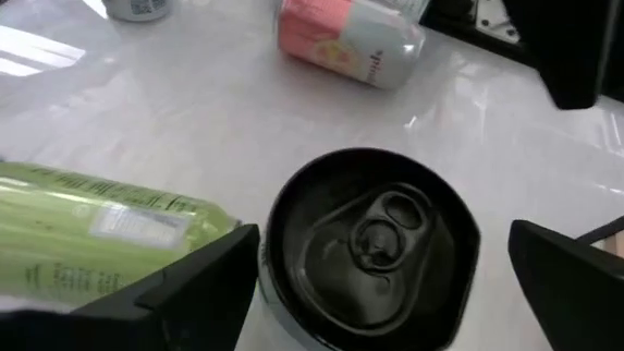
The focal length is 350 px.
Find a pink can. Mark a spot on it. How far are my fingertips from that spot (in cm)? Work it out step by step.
Where the fingertips would meet: pixel (381, 246), depth ~ 10.9 cm
Pink can: pixel (350, 38), depth ~ 28.4 cm
Forward = object depth - fingertip depth = 28.4 - 10.9 = 17.5 cm
Right of the fingertips ~ -0.8 cm
Down from the fingertips ~ -13.7 cm
Distance = sqrt(forward**2 + right**2 + down**2) = sqrt(17.5**2 + (-0.8)**2 + (-13.7)**2) = 22.2 cm
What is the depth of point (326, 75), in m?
0.334
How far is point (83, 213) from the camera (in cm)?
16.3
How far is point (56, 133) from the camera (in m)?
0.249
